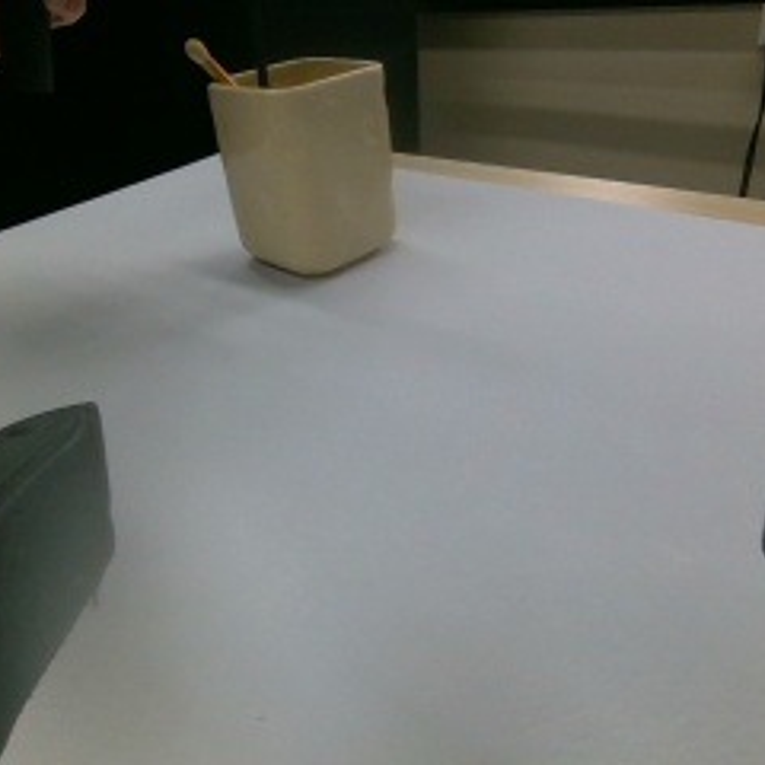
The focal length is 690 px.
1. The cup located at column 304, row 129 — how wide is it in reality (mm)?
Around 98 millimeters, I'd say.
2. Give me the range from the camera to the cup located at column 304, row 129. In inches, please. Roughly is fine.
Maybe 14 inches.
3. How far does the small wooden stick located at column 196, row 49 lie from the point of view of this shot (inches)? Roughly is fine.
About 15 inches from the camera.
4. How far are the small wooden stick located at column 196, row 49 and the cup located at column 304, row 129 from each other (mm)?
They're about 88 millimeters apart.
